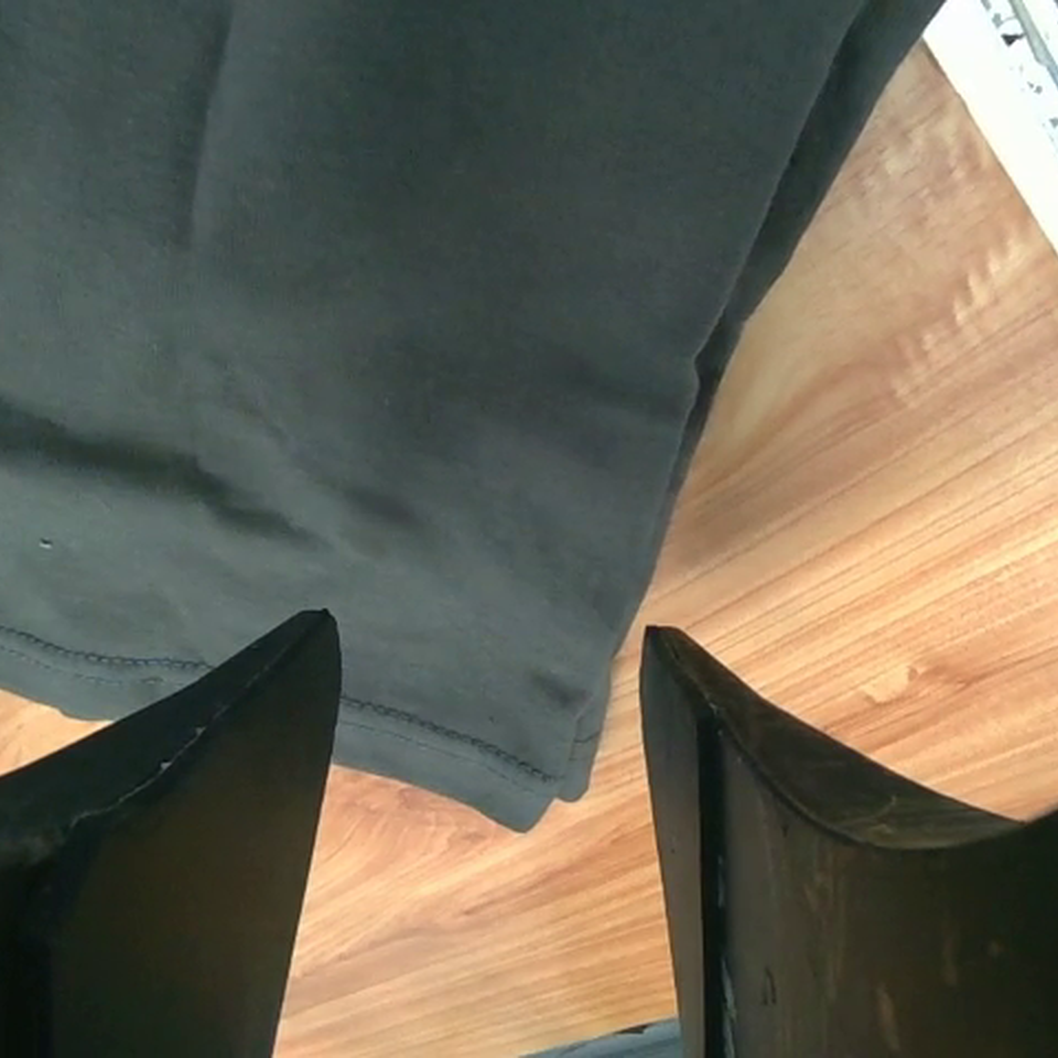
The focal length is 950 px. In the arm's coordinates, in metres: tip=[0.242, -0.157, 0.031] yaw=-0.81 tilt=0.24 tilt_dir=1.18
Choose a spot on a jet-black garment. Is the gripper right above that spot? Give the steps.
Jet-black garment: at (166, 320)
Where the gripper would land: (494, 592)
Gap right in the image ≈ -0.041 m
Gap up in the image ≈ 0.051 m
Image right, in the arm's axes = (cos(yaw), sin(yaw)) = (cos(-0.81), sin(-0.81)) = (0.689, -0.724)
Image up, in the arm's axes = (-sin(yaw), cos(yaw)) = (0.724, 0.689)
Move = gap right × image right + gap up × image up = -0.041 × (0.689, -0.724) + 0.051 × (0.724, 0.689) = (0.009, 0.065) m
New position = tip + move = (0.242, -0.157) + (0.009, 0.065) = (0.251, -0.092) m
Distance to move = √(0.009² + 0.065²) = 0.066 m
Lined up (within 0.02 m)? 0.066 ≥ 0.02, so no
